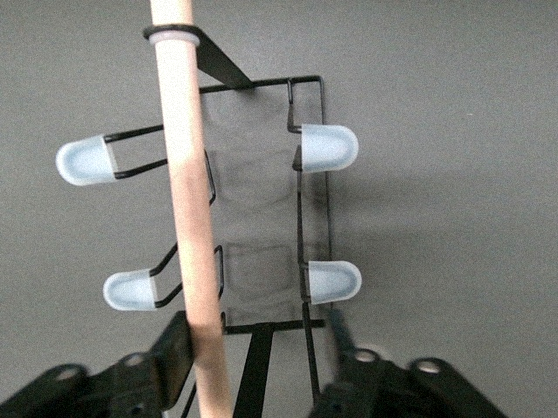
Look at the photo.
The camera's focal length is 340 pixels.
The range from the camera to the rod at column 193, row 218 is 12.8 centimeters.
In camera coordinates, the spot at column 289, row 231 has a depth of 31.1 centimeters.
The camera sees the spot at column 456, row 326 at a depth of 32.7 centimeters.
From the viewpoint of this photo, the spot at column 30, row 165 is 30.5 centimeters away.
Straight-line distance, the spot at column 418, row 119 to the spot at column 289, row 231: 14.8 centimeters.
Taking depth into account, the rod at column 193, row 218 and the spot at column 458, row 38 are 26.6 centimeters apart.
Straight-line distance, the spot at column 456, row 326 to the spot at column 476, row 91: 21.8 centimeters.
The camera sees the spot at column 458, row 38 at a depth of 26.9 centimeters.
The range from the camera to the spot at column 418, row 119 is 28.4 centimeters.
